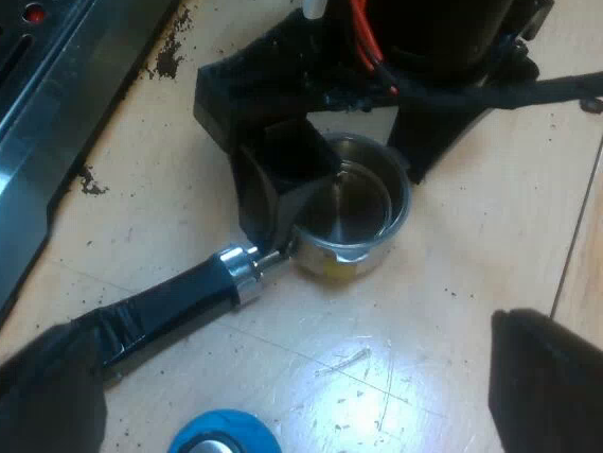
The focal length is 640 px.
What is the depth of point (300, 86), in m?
0.21
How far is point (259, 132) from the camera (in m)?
0.22
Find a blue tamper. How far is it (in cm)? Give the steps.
Position in the image: (227, 435)
Edge pixels: (179, 431), (270, 431)
Size in pixels = 270 - 179 = 91 px
Physical size ~ 3.8 cm
Distance from the camera = focal length * physical size / size in pixels = 640 * 3.8 / 91 = 26.7 cm
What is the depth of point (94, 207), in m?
0.32
